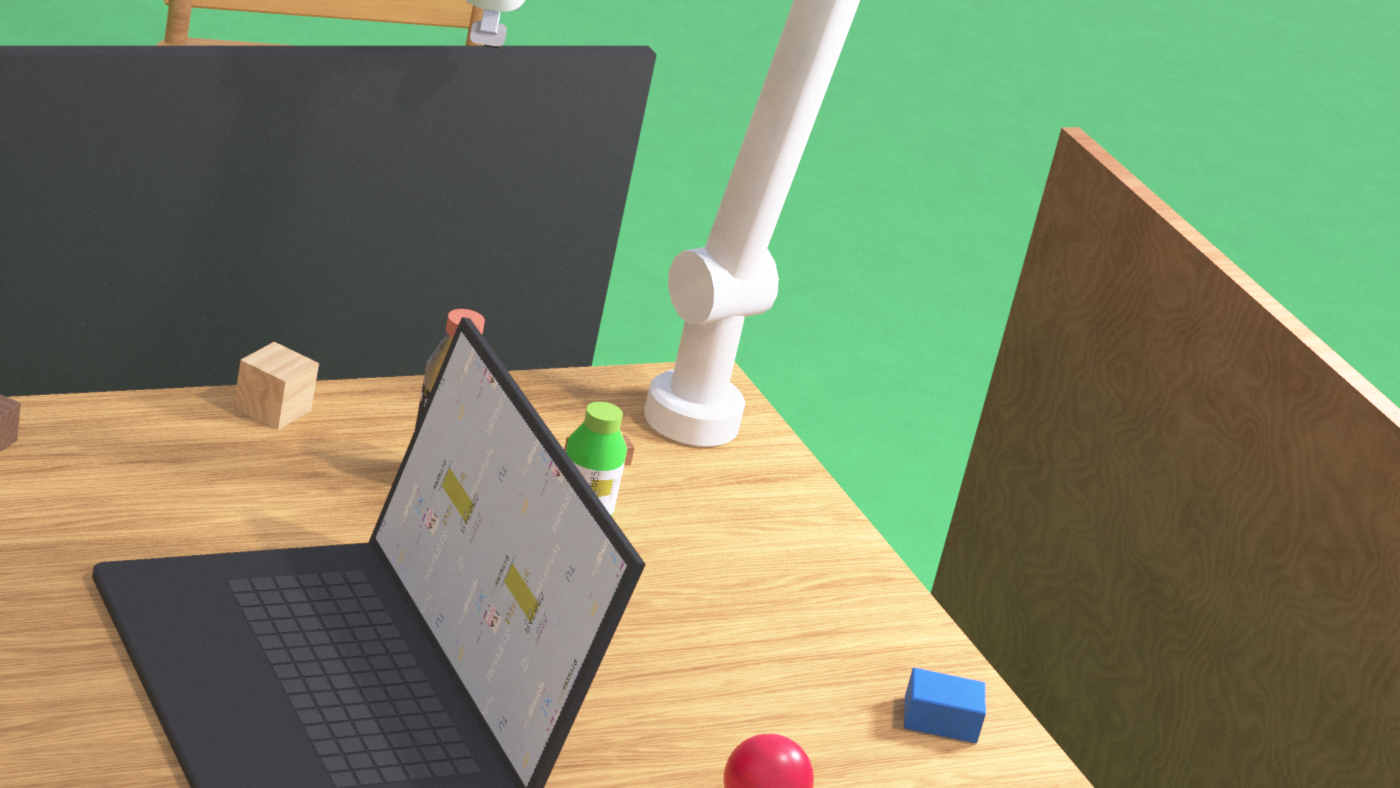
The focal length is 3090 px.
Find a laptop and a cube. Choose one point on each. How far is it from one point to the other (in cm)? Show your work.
Laptop: at (396, 616), depth ≈ 239.6 cm
Cube: at (276, 385), depth ≈ 260.9 cm
Gap in the image plane ≈ 21.7 cm
Depth gap = 260.9 - 239.6 = 21.3 cm
Distance = sqrt(gap in the image plane^2 + depth gap^2) = sqrt(21.7^2 + 21.3^2) = 30.4 cm
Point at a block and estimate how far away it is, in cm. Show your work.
Location: (944, 705)
Edges: (904, 697), (985, 713)
Size in pixels = sqrt((985 - 904)^2 + (713 - 697)^2) = 83 px
Real size ≈ 6.5 cm
Depth = focal length * real size / size in pixels = 3090 * 6.5 / 83 = 242.0 cm
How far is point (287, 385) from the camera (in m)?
2.608
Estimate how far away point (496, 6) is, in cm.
284.5
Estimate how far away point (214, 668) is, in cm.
228.9
